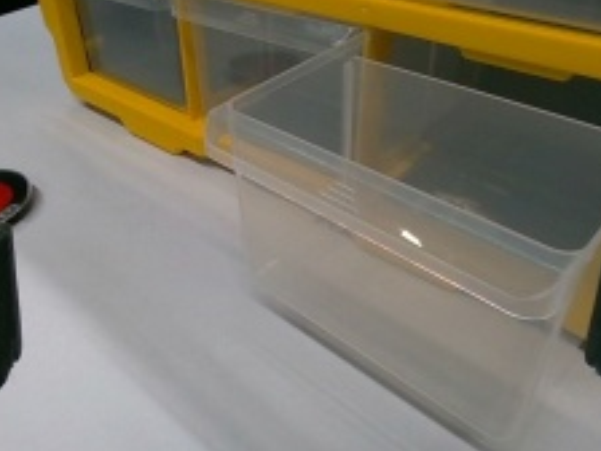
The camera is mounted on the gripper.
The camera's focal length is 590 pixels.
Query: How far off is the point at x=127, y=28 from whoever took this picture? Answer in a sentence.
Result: Seen from the camera, the point at x=127, y=28 lies at a depth of 35.7 centimetres.
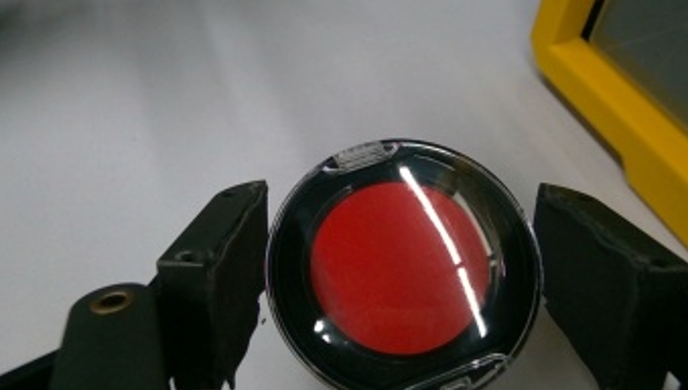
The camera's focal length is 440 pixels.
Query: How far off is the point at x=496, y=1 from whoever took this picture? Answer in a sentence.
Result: Seen from the camera, the point at x=496, y=1 lies at a depth of 24.9 centimetres.
